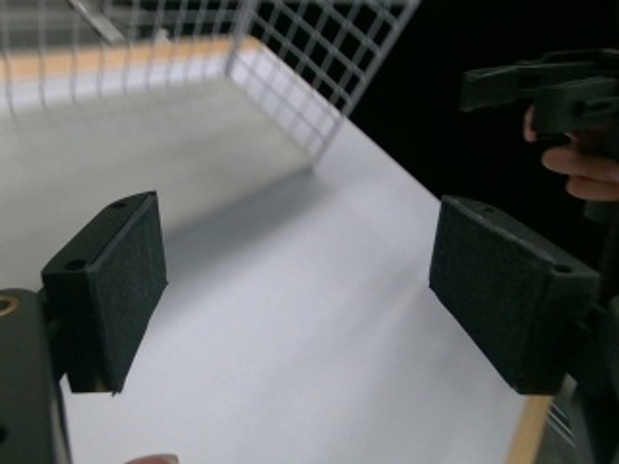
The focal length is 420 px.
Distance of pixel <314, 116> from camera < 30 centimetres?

no

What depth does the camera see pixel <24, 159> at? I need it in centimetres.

roughly 28 centimetres

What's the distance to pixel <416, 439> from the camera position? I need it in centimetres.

roughly 31 centimetres

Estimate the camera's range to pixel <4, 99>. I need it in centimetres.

roughly 31 centimetres

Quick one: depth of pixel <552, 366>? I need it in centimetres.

roughly 8 centimetres

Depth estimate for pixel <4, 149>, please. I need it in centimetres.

roughly 28 centimetres

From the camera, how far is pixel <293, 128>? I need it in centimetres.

roughly 48 centimetres

